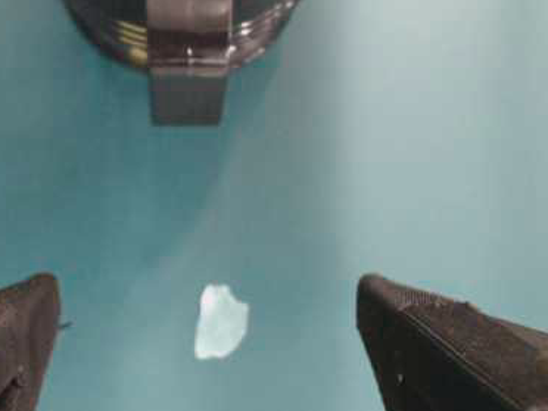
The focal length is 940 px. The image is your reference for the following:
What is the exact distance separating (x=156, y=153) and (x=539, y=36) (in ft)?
0.350

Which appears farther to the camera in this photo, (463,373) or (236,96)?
(236,96)

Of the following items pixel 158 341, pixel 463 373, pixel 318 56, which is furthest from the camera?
pixel 318 56

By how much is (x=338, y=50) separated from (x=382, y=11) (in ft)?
0.055

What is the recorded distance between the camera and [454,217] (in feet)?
0.785

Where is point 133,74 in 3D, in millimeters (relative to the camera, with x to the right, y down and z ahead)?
(-36, -34, 240)

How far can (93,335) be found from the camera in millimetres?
222

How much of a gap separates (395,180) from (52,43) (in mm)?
95

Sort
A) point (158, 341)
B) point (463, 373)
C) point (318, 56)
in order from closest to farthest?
point (463, 373) → point (158, 341) → point (318, 56)

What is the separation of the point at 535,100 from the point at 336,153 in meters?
0.055

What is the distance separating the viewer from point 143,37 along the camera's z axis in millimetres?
218

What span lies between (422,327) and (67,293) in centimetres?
11.7

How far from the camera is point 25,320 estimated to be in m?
0.138

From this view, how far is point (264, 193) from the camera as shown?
0.774ft

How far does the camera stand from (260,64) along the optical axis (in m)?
0.245

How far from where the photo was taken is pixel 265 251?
23.2 centimetres

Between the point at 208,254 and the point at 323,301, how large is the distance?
30 millimetres

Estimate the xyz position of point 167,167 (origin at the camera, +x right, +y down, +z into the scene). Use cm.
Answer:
(-2.7, -1.0, 23.5)

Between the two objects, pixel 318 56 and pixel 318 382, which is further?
pixel 318 56

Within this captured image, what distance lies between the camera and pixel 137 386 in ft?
0.722

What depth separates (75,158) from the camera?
9.17 inches

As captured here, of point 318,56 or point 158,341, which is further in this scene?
point 318,56

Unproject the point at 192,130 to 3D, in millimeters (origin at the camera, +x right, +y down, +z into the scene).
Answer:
(-21, -19, 238)
